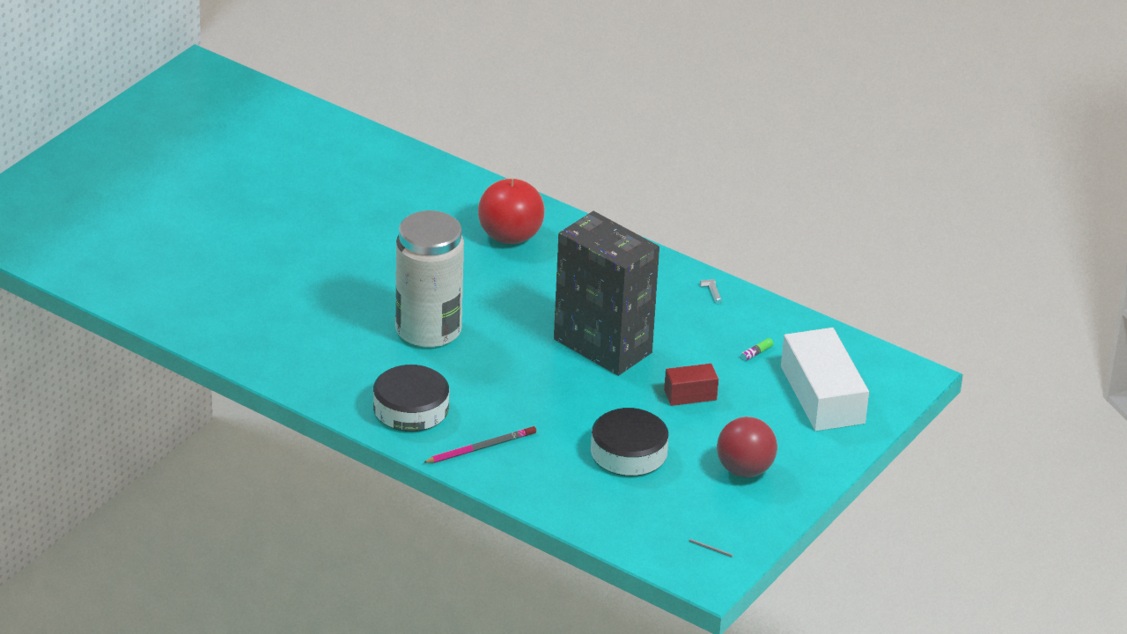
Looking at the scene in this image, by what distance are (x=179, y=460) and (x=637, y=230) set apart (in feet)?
2.858

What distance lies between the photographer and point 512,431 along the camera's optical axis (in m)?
3.753

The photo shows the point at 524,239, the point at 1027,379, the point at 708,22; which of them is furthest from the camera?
the point at 708,22

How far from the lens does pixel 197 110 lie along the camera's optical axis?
13.906 feet

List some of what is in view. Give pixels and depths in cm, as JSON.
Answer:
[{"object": "hex key", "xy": [712, 288], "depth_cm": 396.9}]

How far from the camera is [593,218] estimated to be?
382.0 centimetres

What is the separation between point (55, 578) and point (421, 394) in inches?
36.67

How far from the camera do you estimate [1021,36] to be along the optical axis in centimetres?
564.0

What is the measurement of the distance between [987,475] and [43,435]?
1.314 meters

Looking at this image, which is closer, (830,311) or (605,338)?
(605,338)

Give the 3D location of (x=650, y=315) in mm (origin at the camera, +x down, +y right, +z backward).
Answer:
(-2, 99, -3835)

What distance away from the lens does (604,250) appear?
3.772 m

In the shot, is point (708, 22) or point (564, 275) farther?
point (708, 22)

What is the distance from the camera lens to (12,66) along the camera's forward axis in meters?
4.053

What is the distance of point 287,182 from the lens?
4.120 m

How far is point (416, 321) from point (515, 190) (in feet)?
0.811

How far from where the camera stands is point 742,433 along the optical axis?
3.666 m

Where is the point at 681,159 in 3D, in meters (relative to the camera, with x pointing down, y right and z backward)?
(-0.248, 0.186, -5.311)
